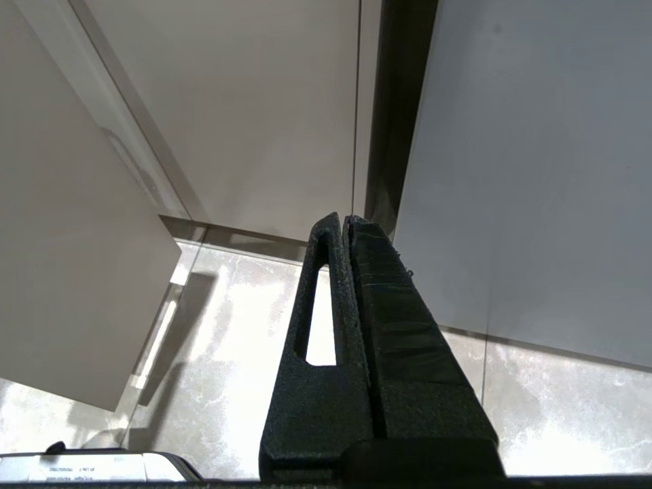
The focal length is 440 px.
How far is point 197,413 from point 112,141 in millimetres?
499

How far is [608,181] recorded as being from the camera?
1.334 feet

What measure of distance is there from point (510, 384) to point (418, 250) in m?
0.42

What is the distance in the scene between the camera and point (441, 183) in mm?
467

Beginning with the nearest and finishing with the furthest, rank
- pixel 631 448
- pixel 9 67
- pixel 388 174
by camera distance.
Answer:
pixel 9 67 < pixel 388 174 < pixel 631 448

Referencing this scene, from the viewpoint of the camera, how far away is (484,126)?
0.38 meters

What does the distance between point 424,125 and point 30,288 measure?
0.46 meters

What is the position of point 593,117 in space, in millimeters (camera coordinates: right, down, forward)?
(210, -100, 348)

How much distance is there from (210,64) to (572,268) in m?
0.51

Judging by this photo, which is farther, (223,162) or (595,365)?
(595,365)

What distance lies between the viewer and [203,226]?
3.119ft

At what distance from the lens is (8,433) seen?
0.79m

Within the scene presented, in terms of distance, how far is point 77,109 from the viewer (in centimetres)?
50.0

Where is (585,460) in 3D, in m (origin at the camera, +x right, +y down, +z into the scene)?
(0.459, 0.383, 0.777)

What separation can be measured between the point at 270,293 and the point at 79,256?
38.4cm

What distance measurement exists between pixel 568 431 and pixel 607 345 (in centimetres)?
18.0

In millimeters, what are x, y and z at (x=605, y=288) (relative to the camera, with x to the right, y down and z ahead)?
(371, 59, 588)

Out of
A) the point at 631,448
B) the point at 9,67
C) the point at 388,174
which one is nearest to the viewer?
the point at 9,67

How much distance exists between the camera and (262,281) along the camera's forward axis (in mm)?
876

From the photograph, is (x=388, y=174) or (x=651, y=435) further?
(x=651, y=435)

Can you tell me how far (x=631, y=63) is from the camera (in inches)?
11.85

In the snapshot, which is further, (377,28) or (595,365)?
(595,365)

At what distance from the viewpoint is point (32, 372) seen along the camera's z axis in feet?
1.71
